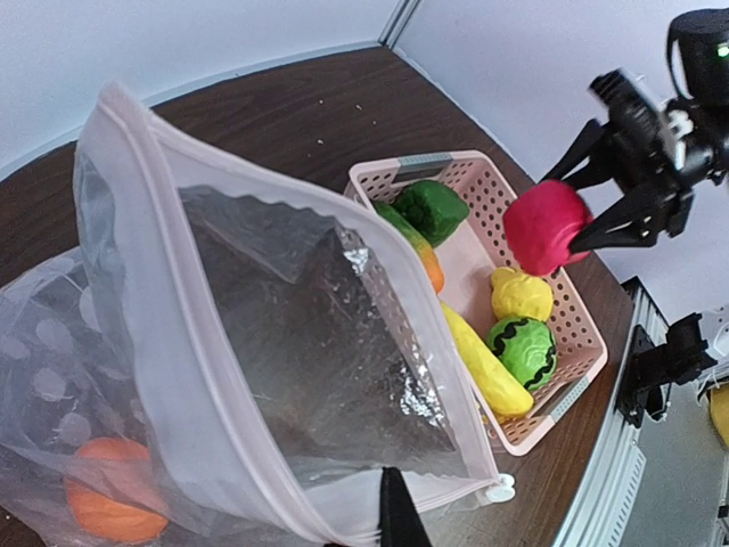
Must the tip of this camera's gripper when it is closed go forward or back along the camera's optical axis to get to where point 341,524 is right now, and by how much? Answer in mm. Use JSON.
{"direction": "back", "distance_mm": 28}

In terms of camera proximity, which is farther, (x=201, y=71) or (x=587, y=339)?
(x=201, y=71)

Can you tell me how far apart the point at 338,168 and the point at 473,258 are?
7.88 inches

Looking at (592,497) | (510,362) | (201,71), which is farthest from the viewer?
(201,71)

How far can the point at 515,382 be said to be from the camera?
0.324 meters

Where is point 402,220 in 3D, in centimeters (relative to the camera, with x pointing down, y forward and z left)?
(-6.4, 37.3, -2.8)

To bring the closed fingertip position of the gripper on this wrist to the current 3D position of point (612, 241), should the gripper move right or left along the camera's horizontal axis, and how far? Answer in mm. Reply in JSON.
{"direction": "right", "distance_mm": 176}

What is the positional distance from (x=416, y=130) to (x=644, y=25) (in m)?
0.425

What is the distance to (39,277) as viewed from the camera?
0.249 metres

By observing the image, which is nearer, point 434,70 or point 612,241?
point 612,241

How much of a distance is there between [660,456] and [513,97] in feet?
2.235

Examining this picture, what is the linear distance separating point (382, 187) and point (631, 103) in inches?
10.22

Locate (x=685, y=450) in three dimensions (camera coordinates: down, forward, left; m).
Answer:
(0.311, 0.511, -0.585)

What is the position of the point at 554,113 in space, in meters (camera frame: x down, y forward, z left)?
(-0.305, 0.584, -0.319)

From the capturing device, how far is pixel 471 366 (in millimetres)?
320

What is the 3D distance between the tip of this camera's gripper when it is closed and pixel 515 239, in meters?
0.232

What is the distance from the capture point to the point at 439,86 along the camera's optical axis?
68.7 cm

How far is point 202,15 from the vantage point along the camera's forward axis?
35.3 cm

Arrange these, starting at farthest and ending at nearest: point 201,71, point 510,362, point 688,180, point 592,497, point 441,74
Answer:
point 441,74, point 201,71, point 592,497, point 510,362, point 688,180

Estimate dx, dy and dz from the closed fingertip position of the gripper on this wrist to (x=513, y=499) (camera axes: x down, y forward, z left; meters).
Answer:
(0.174, 0.253, -0.146)

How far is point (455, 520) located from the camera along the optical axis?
314mm

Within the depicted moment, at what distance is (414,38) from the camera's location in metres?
0.661

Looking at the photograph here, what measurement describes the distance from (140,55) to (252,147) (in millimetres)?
185

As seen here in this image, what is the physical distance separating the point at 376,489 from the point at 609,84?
0.230 meters

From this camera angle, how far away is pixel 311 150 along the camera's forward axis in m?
0.444

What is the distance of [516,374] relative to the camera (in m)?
0.342

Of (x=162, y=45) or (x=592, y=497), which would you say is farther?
(x=592, y=497)
